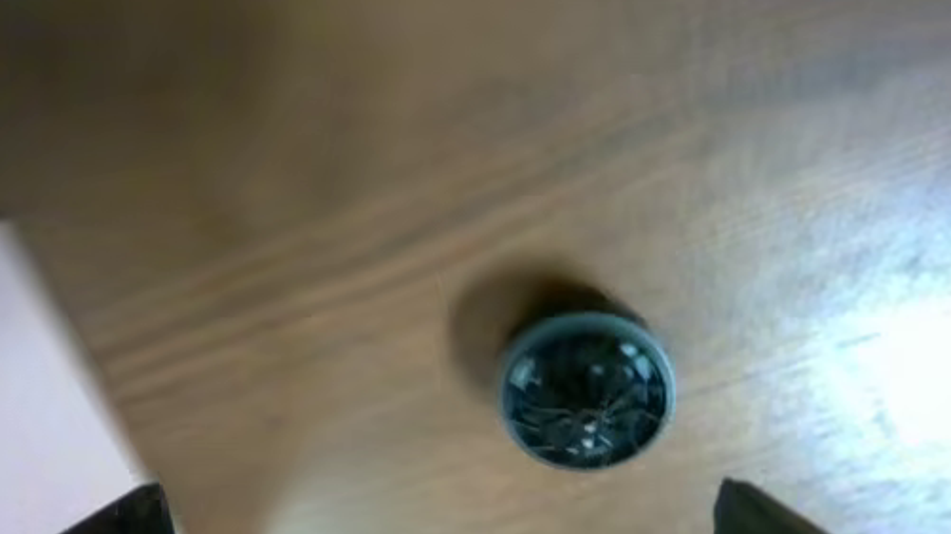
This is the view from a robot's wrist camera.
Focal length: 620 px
<question>Estimate the camera's range to the black round disc toy. (Unit: millimetres)</question>
<answer>176 millimetres.</answer>
<question>Tell me if the black round disc toy would slide into a 24 millimetres opening without touching the sides.</question>
<answer>No.</answer>
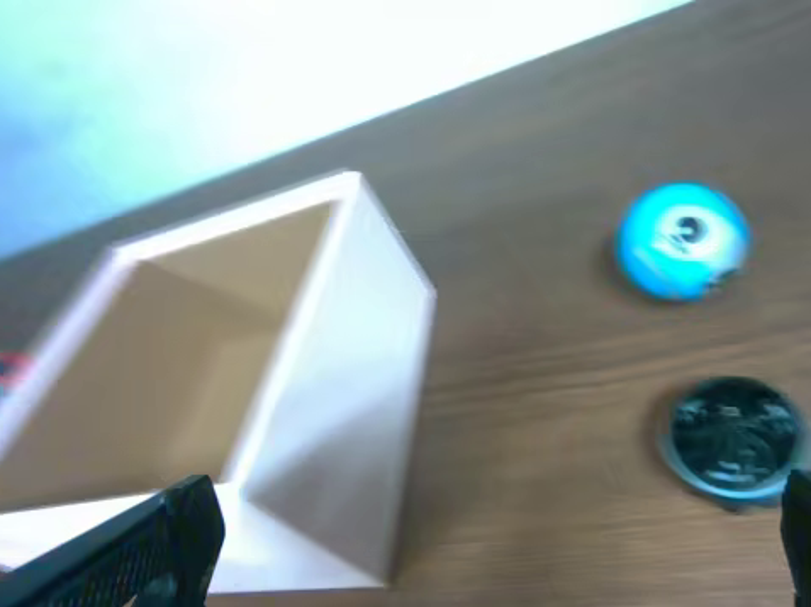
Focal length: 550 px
<question>Estimate the camera's range to the box. (Unit: millimetres)</question>
<answer>419 millimetres.</answer>
<question>Tell me if the blue toy at x=682, y=238 would slide into a 30 millimetres opening without touching the sides.</question>
<answer>No.</answer>
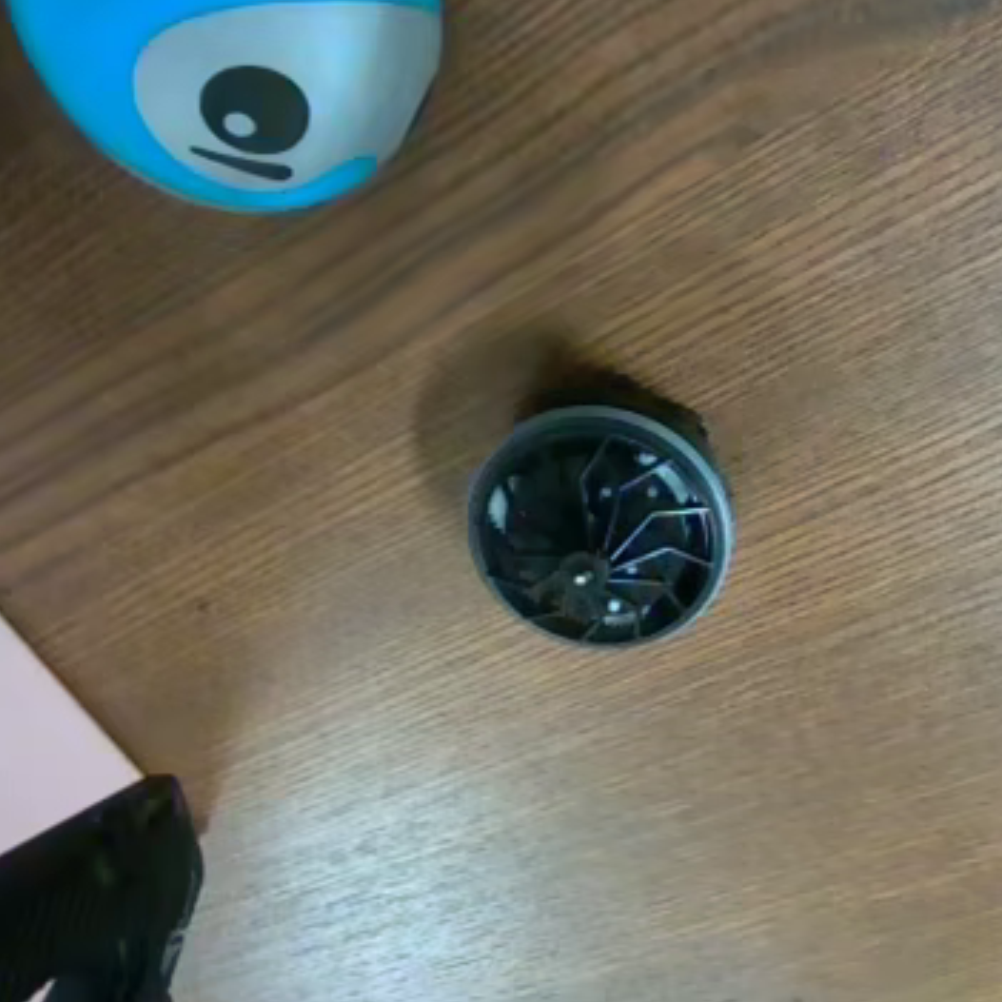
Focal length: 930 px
<question>Estimate the camera's range to the blue toy at x=241, y=81. (Unit: millimetres)</question>
<answer>122 millimetres.</answer>
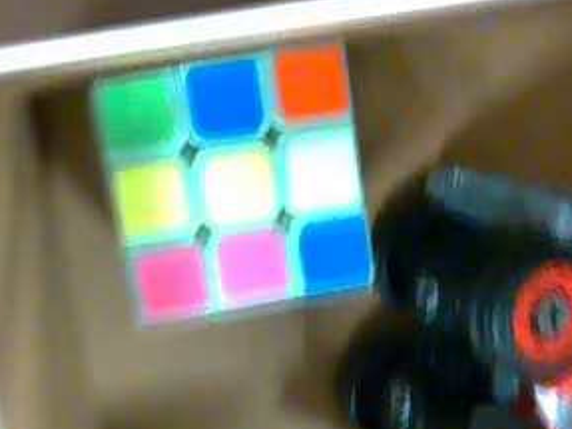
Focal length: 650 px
<question>Estimate the camera's range to the colour cube. (Unit: millimetres)</question>
<answer>142 millimetres.</answer>
